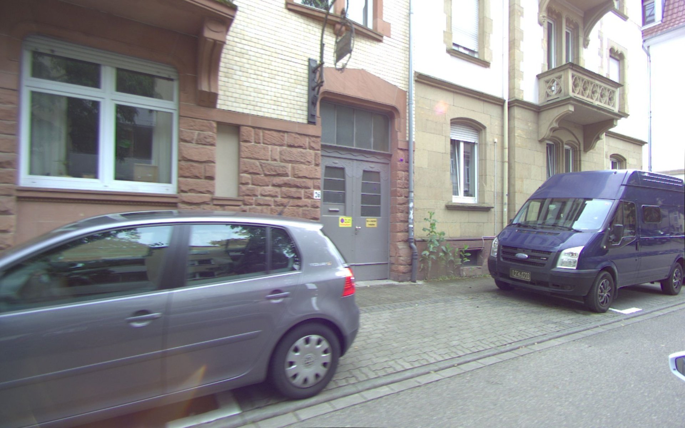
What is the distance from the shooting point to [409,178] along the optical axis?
7.85 m

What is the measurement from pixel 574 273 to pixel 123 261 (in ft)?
21.2

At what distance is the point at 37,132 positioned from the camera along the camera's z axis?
5.16 m

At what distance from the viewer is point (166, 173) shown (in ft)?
19.7

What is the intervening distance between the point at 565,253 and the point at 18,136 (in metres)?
8.36

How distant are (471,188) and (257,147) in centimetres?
598

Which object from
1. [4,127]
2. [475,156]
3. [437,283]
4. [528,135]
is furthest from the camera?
[528,135]

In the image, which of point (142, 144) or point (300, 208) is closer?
point (300, 208)

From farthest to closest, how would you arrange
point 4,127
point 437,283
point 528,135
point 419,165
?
point 528,135 > point 419,165 > point 437,283 > point 4,127

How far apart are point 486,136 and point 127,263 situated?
8.77 meters

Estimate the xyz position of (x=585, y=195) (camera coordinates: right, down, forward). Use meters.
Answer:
(4.57, -0.39, 6.66)

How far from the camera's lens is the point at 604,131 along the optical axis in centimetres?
1269

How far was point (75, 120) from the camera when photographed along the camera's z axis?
9.24m

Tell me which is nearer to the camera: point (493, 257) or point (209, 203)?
point (209, 203)

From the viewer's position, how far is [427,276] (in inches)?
318

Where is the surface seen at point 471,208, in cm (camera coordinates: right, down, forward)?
(325, -20, 906)

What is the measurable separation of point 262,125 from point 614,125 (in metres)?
13.8

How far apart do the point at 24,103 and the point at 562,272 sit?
839 centimetres

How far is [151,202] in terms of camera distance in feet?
17.6

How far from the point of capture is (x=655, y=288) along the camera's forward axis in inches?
315

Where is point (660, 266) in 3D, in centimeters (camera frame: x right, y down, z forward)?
(664, 100, 739)

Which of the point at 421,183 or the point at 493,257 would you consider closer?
the point at 493,257

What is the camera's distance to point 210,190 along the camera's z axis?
227 inches
